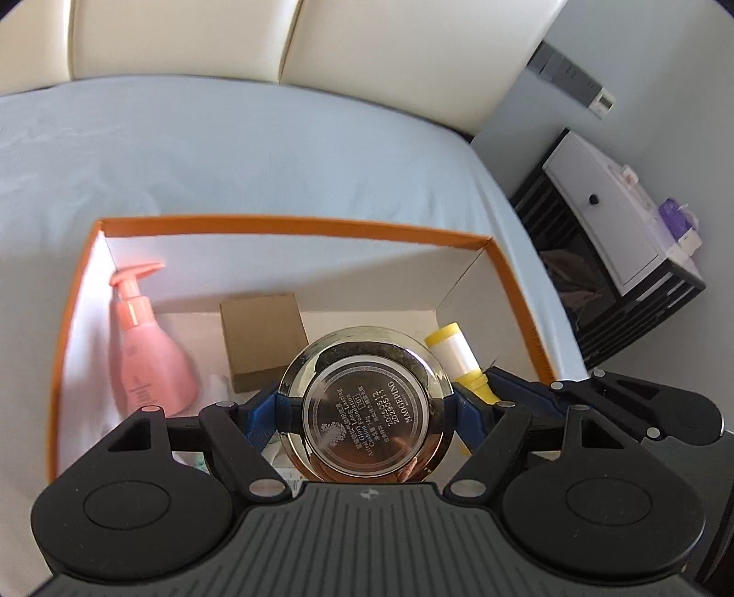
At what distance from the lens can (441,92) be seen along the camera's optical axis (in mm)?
593

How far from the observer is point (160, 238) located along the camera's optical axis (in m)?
0.186

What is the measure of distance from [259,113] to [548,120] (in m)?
0.749

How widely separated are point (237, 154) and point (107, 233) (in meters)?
0.274

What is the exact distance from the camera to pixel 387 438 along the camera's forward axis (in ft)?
0.393

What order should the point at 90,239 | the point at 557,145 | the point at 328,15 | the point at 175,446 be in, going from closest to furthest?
the point at 175,446 → the point at 90,239 → the point at 328,15 → the point at 557,145

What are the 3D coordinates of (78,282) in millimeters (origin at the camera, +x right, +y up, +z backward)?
(-160, 13, -138)

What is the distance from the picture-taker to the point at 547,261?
1036mm

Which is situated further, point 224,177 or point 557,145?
point 557,145

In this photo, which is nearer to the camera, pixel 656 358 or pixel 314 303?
pixel 314 303

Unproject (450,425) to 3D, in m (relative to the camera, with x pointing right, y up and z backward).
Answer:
(0.031, -0.046, -0.123)

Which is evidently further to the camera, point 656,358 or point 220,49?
point 656,358

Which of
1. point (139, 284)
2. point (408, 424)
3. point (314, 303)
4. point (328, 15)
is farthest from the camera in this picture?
point (328, 15)

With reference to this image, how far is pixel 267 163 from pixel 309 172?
5.7 centimetres

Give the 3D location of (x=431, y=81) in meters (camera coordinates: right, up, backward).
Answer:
(0.125, 0.448, -0.570)

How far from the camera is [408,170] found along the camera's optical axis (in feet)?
1.640

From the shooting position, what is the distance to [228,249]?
21.3 cm

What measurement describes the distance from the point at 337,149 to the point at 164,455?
0.483m

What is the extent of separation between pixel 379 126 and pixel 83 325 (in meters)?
0.557

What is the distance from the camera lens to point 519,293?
0.239 m

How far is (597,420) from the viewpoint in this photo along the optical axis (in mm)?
76

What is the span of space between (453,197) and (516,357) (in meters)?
0.331

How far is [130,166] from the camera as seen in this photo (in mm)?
325
